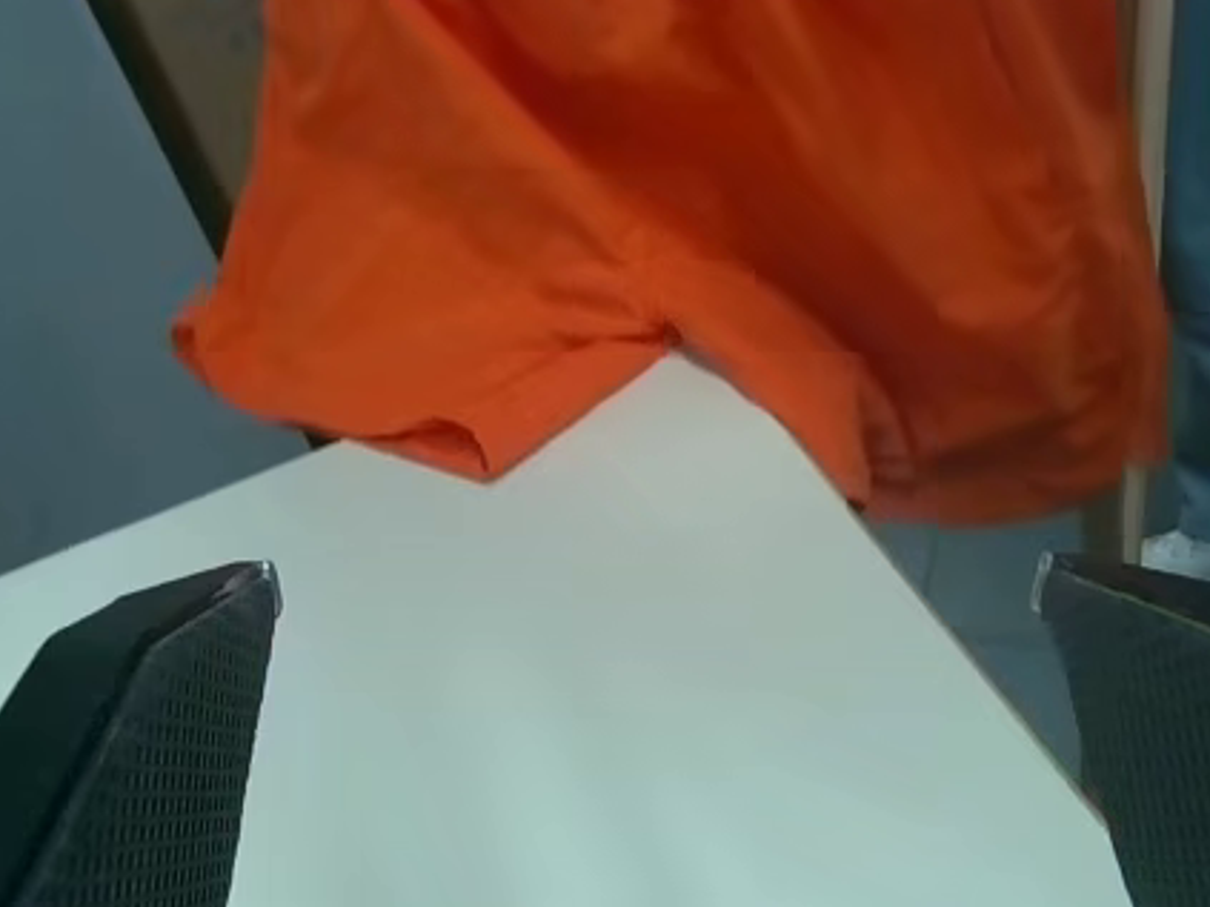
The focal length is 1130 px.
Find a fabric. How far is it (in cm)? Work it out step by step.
Position in the image: (613, 101)
Endpoints: (256, 161), (1134, 161)
Apparent span = 1134 - 256 = 878 px
Physical span ~ 37.8 cm
Depth = focal length * physical span / apparent span = 1130 * 37.8 / 878 = 48.6 cm
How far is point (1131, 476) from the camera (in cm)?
54.3
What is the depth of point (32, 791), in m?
0.065
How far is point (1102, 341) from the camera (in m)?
0.480
